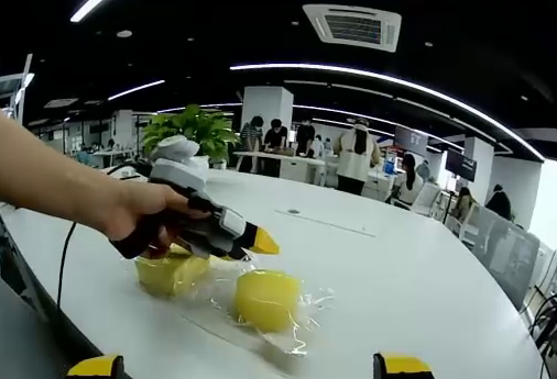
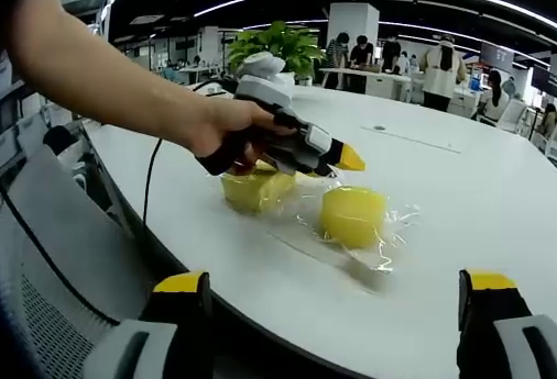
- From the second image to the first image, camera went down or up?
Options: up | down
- up
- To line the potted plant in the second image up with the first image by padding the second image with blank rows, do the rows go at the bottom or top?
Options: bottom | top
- top
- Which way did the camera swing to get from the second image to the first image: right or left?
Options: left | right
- right
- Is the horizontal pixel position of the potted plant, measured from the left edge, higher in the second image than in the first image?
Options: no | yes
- yes
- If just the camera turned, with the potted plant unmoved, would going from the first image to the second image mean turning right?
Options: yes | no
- no
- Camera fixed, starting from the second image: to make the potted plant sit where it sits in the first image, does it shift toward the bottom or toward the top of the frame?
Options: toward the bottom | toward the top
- toward the bottom
